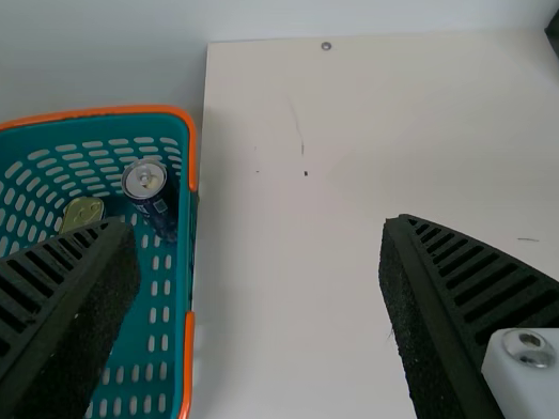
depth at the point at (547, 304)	8 centimetres
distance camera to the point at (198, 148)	53 centimetres
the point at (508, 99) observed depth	52 centimetres
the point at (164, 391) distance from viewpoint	54 centimetres
